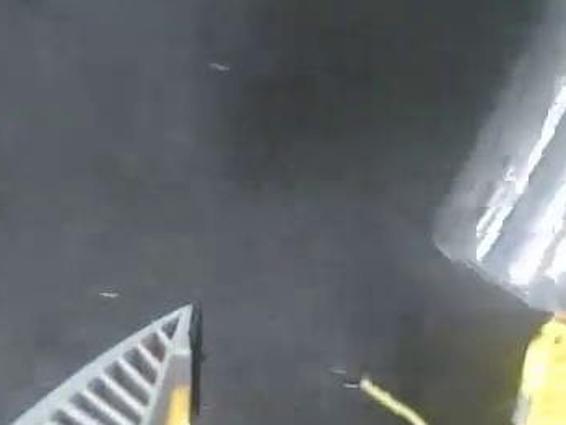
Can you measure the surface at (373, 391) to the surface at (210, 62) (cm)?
~8.2 centimetres
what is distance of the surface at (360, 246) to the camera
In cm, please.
16.3 centimetres, roughly.
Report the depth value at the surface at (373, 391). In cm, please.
Roughly 16.9 centimetres from the viewpoint.
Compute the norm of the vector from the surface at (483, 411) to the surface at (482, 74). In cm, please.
Approximately 7.5 centimetres.
